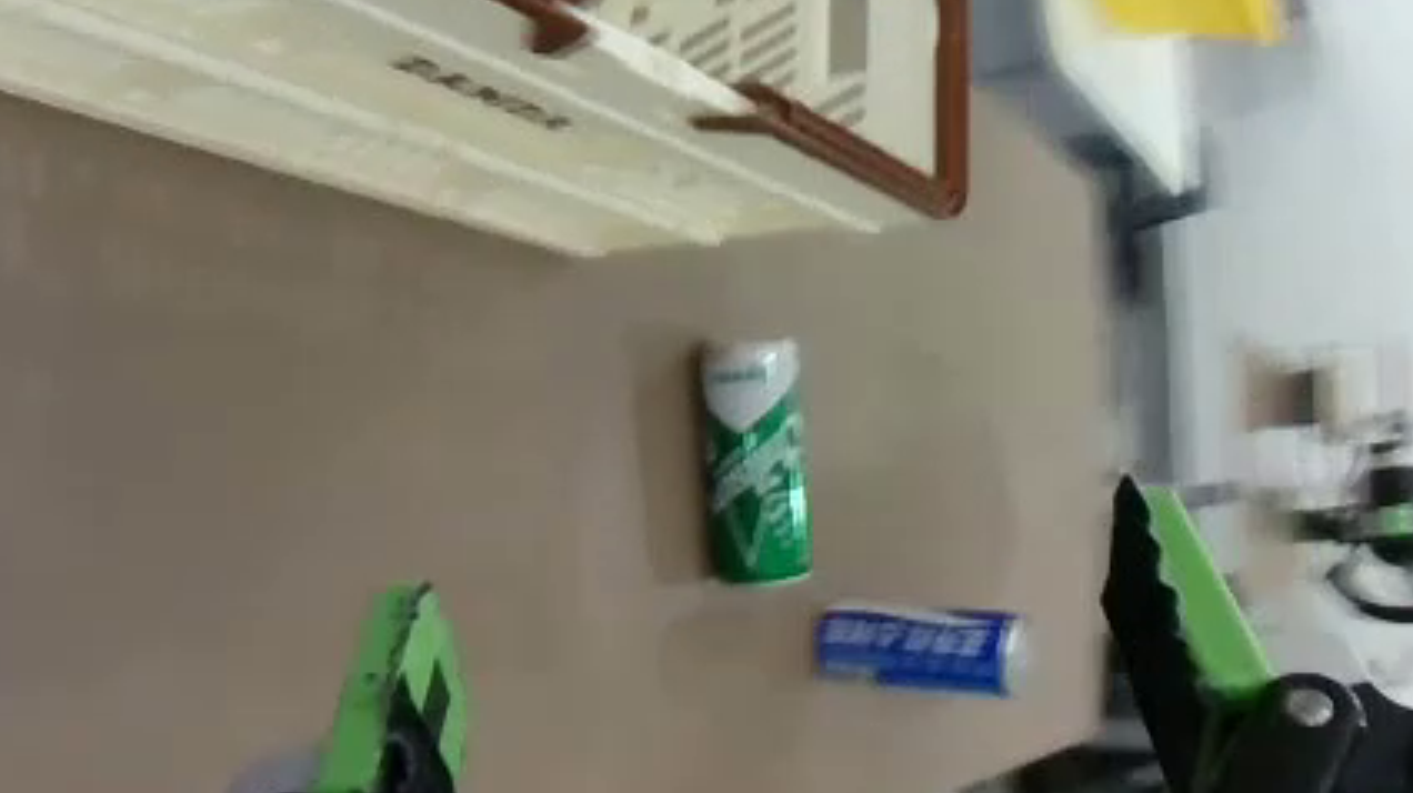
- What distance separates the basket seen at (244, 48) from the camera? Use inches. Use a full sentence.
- The basket seen at (244, 48) lies at roughly 12.7 in from the camera.
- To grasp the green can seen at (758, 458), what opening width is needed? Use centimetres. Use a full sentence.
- The green can seen at (758, 458) is roughly 5.6 cm across.
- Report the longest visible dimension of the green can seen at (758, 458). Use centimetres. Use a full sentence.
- End to end, the green can seen at (758, 458) spans about 13.0 cm.
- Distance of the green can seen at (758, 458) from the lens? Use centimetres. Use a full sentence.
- In camera coordinates, the green can seen at (758, 458) has a depth of 63.6 cm.
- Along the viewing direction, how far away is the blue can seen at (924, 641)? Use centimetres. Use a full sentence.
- The blue can seen at (924, 641) lies at roughly 69.6 cm from the camera.
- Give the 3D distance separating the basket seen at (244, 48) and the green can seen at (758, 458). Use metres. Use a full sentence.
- The distance of the basket seen at (244, 48) from the green can seen at (758, 458) is about 0.387 m.
